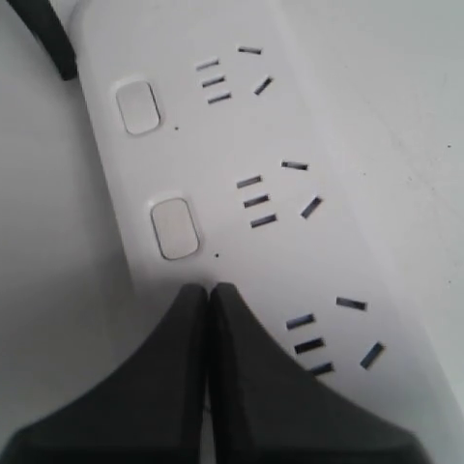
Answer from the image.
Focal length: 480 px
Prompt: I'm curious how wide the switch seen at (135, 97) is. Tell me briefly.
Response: The width across the switch seen at (135, 97) works out to 0.011 metres.

